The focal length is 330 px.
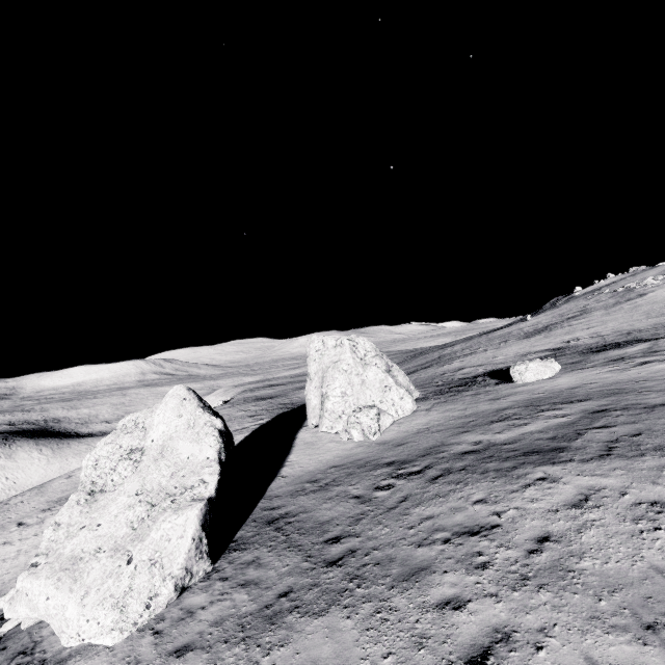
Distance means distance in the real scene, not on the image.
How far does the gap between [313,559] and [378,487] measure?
3.54 m

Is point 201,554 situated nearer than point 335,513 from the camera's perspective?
Yes

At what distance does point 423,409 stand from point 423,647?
48.2ft

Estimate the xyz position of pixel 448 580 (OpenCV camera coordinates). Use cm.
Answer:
(231, 494, 662)

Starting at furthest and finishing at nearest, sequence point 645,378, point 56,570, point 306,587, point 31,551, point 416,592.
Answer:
1. point 31,551
2. point 645,378
3. point 56,570
4. point 306,587
5. point 416,592

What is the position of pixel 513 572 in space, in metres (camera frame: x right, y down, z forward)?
(3.45, 4.56, 6.32)

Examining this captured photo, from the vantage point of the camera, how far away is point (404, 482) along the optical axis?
1136 cm

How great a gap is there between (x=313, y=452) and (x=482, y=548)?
12318 millimetres

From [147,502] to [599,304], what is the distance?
55.3 m

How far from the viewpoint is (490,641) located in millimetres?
5227

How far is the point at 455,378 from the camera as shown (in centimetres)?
2688

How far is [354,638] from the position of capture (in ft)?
20.0

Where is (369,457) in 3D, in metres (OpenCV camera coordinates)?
(1.67, 5.66, 15.04)

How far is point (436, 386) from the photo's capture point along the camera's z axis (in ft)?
84.2

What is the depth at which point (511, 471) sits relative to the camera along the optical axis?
944cm

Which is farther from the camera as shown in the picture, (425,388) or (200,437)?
(425,388)

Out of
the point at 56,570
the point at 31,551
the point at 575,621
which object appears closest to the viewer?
the point at 575,621

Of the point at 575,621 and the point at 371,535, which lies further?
the point at 371,535

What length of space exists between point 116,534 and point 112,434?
446 centimetres

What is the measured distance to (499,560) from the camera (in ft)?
21.9

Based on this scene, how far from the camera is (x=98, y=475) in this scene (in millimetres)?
12141

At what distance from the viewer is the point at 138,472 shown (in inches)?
469

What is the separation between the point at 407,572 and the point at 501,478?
3.86 meters
